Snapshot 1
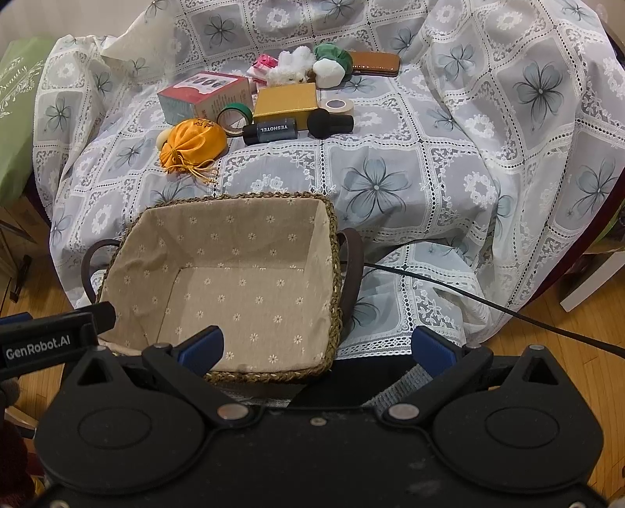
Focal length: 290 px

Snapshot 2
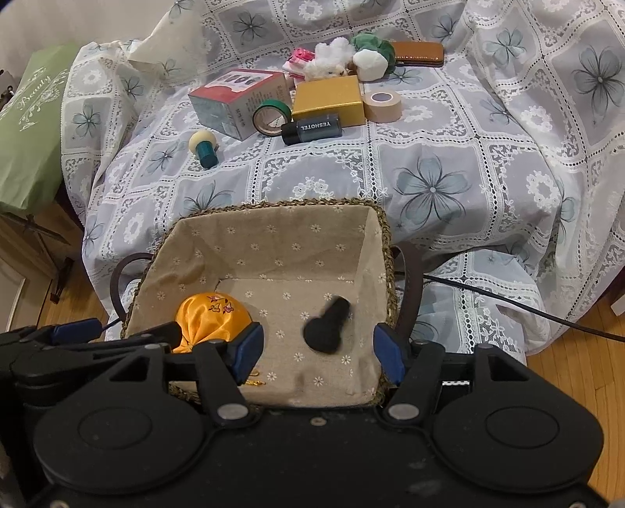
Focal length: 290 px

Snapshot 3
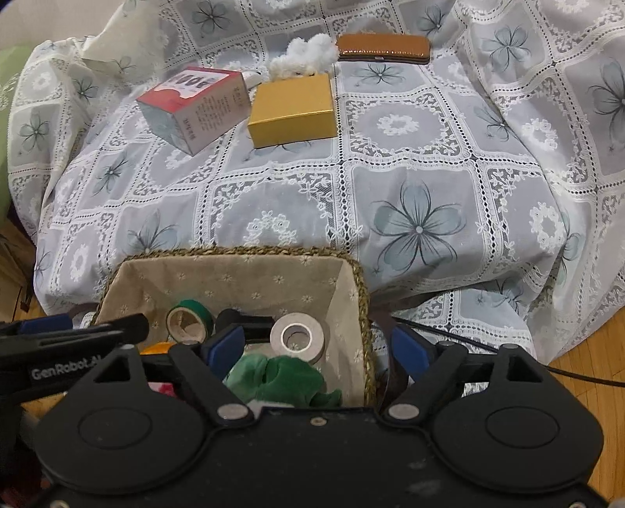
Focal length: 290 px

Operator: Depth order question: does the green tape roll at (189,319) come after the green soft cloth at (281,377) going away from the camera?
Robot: yes
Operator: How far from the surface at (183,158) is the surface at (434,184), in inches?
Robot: approximately 10.6 inches
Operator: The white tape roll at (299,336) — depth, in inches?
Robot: approximately 10.8 inches
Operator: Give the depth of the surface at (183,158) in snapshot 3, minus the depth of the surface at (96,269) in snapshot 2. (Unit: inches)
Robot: -2.0 inches
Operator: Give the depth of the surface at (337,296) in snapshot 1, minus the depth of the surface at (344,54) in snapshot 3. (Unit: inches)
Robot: -5.4 inches
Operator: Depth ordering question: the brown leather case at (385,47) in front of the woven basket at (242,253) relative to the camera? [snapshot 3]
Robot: no
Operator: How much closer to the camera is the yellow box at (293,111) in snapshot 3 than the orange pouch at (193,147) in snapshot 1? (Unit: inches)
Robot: 2.2 inches
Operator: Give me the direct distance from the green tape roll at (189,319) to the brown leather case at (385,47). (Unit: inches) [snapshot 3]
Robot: approximately 18.0 inches
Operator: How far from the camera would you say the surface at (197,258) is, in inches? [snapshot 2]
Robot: approximately 12.7 inches
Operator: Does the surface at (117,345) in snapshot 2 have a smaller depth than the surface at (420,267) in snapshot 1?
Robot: yes
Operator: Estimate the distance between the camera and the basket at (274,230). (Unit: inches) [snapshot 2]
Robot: approximately 11.7 inches
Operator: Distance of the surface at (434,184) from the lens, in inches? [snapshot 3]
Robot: approximately 8.9 inches
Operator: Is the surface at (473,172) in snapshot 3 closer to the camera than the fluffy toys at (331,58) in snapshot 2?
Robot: yes
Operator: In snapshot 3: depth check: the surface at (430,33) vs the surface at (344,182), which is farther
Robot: the surface at (430,33)
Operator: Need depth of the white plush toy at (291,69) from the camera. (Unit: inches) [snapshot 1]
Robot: approximately 15.0 inches
